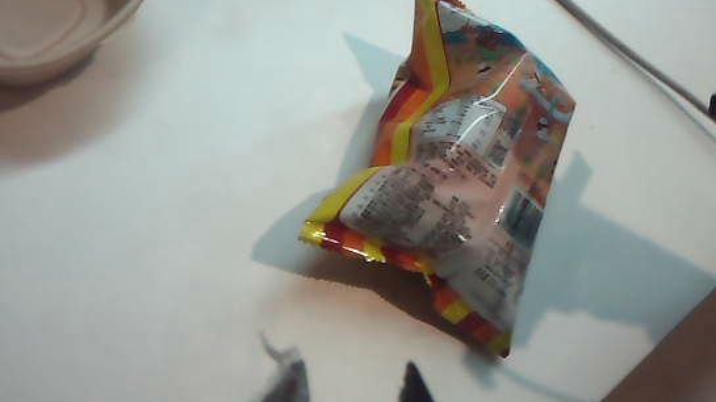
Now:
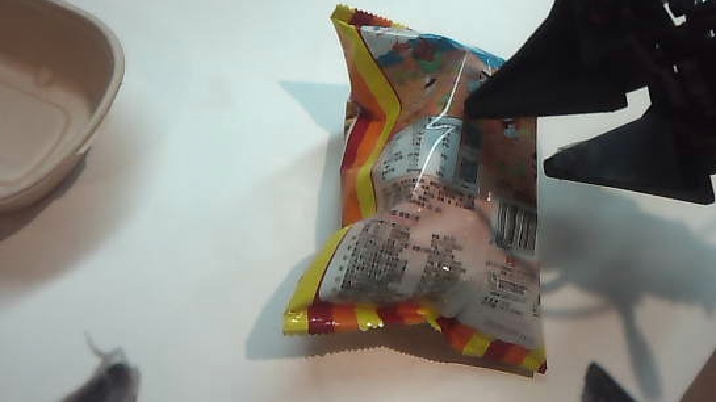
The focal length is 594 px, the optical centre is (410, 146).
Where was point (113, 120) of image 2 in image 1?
[131, 24]
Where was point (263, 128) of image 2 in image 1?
[274, 67]
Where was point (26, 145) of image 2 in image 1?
[38, 26]
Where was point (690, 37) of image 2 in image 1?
moved
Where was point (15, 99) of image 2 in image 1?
out of view
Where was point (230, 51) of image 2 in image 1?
out of view
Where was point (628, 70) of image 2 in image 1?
moved
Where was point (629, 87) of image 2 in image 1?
moved
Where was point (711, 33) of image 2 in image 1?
moved
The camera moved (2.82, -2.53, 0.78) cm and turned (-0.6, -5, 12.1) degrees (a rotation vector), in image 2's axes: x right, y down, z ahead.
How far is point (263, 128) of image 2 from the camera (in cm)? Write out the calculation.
Match in image 1: (274, 67)
Lens distortion: small
Corrected for the turn = (274, 67) rotated by (0.6, 5, -12.1) degrees = (313, 87)
Shift in x = 313 - 263 = 50 px
Pixels from centre = 313 - 410 = -97 px
Depth = (focal length · move right - pixels from centre · move ahead) / shift = (594 · 2.82 - (-97) · 0.78) / 50 = (1675.08 - (-75.66)) / 50 = 1750.74 / 50 = 35.0 cm
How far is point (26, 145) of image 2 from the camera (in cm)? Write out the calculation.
Match in image 1: (38, 26)
Lens distortion: small
Corrected for the turn = (38, 26) rotated by (0.6, 5, -12.1) degrees = (89, 97)
Shift in x = 89 - 26 = 63 px
Pixels from centre = 89 - 410 = -321 px
Depth = (focal length · move right - pixels from centre · move ahead) / shift = (594 · 2.82 - (-321) · 0.78) / 63 = (1675.08 - (-250.38)) / 63 = 1925.46 / 63 = 30.6 cm
